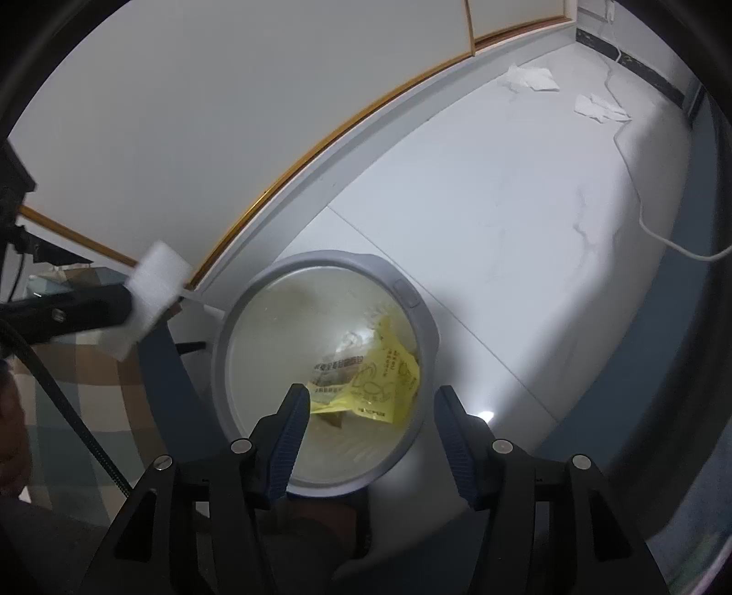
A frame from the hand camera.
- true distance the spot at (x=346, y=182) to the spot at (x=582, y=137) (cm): 55
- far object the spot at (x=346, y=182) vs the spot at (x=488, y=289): spot at (x=346, y=182)
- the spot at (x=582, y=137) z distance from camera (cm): 40
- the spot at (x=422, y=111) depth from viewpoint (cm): 48
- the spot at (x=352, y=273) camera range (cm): 24
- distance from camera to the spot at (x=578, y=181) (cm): 39
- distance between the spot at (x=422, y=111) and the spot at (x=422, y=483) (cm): 71
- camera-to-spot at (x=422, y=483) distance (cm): 37
